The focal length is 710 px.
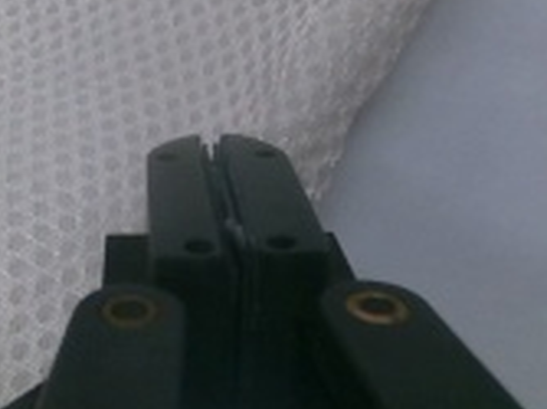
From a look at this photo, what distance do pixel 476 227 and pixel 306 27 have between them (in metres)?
0.04

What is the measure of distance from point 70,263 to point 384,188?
0.163 ft

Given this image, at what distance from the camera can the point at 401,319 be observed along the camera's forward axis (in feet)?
0.23

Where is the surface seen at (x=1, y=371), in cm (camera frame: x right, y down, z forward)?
(-3.6, 2.3, 9.3)

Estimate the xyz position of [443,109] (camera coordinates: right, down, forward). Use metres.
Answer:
(0.029, -0.017, 0.131)

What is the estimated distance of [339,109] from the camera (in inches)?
4.53

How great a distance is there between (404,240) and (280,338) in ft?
0.17

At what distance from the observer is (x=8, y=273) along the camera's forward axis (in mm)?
99

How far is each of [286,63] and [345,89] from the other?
0.036 ft

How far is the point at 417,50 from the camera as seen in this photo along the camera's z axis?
0.13m

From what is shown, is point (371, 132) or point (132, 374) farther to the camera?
point (371, 132)

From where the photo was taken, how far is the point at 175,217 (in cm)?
8.3

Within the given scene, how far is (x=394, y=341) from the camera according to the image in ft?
0.22

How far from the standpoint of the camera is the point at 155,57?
4.96 inches

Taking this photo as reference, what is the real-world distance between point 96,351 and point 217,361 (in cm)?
1.9

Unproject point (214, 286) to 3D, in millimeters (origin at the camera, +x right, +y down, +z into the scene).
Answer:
(-6, 9, 77)

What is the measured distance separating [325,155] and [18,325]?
0.05m

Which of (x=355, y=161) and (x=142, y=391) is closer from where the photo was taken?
(x=142, y=391)

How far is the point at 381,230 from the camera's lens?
0.12m

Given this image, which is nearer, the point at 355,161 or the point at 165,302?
the point at 165,302

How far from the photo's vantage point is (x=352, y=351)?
0.07 meters
